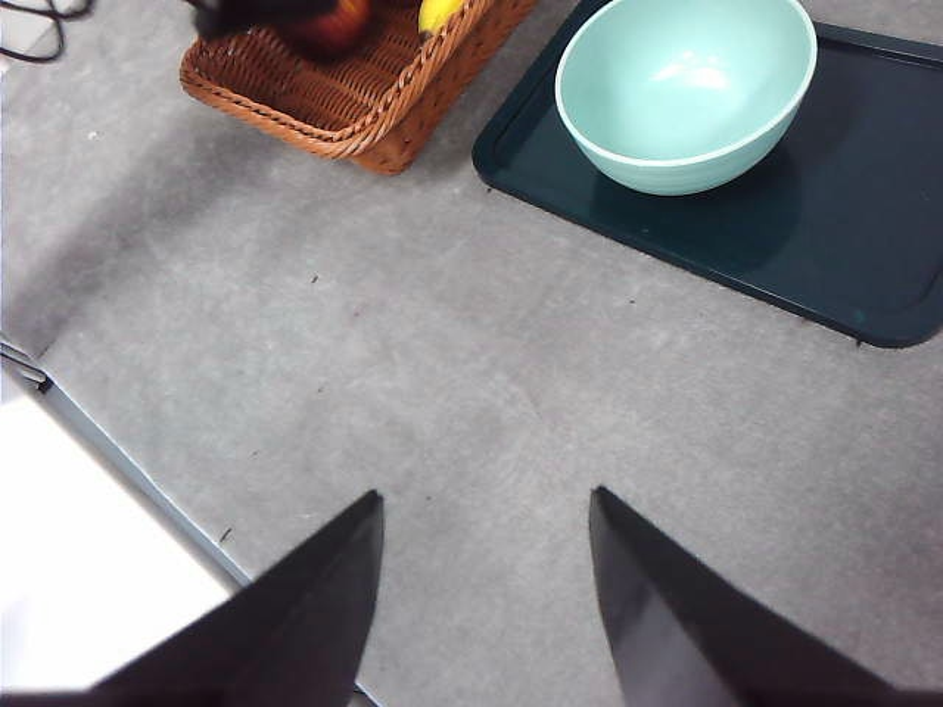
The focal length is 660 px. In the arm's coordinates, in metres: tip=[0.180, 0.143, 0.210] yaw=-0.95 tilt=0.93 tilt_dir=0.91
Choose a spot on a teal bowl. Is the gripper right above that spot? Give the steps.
Teal bowl: pixel (679, 92)
Where the gripper would land: (640, 630)
Gap right in the image ≈ 0.055 m
Gap up in the image ≈ 0.277 m
Image right, in the arm's axes = (cos(yaw), sin(yaw)) = (cos(-0.95), sin(-0.95)) = (0.582, -0.813)
Image up, in the arm's axes = (-sin(yaw), cos(yaw)) = (0.813, 0.582)
Move = gap right * image right + gap up * image up = 0.055 * (0.582, -0.813) + 0.277 * (0.813, 0.582) = (0.257, 0.116) m
Target = tip + move = (0.180, 0.143) + (0.257, 0.116) = (0.437, 0.259) m
Length of the move = sqrt(0.257^2 + 0.116^2) = 0.282 m
Lined up (within 0.02 m)? 0.282 >= 0.02, so no
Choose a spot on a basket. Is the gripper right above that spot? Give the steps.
Basket: pixel (394, 114)
Where the gripper would land: (640, 630)
Gap right in the image ≈ -0.095 m
Gap up in the image ≈ 0.259 m
Image right, in the arm's axes = (cos(yaw), sin(yaw)) = (cos(-0.95), sin(-0.95)) = (0.582, -0.813)
Image up, in the arm's axes = (-sin(yaw), cos(yaw)) = (0.813, 0.582)
Move = gap right * image right + gap up * image up = -0.095 * (0.582, -0.813) + 0.259 * (0.813, 0.582) = (0.155, 0.228) m
Target = tip + move = (0.180, 0.143) + (0.155, 0.228) = (0.335, 0.371) m
Length of the move = sqrt(0.155^2 + 0.228^2) = 0.276 m
Lined up (within 0.02 m)? 0.276 >= 0.02, so no
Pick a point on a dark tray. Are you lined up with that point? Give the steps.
Dark tray: pixel (827, 231)
Where the gripper would land: (640, 630)
Gap right in the image ≈ 0.109 m
Gap up in the image ≈ 0.173 m
Image right, in the arm's axes = (cos(yaw), sin(yaw)) = (cos(-0.95), sin(-0.95)) = (0.582, -0.813)
Image up, in the arm's axes = (-sin(yaw), cos(yaw)) = (0.813, 0.582)
Move = gap right * image right + gap up * image up = 0.109 * (0.582, -0.813) + 0.173 * (0.813, 0.582) = (0.204, 0.012) m
Target = tip + move = (0.180, 0.143) + (0.204, 0.012) = (0.384, 0.155) m
Length of the move = sqrt(0.204^2 + 0.012^2) = 0.204 m
Lined up (within 0.02 m)? 0.204 >= 0.02, so no
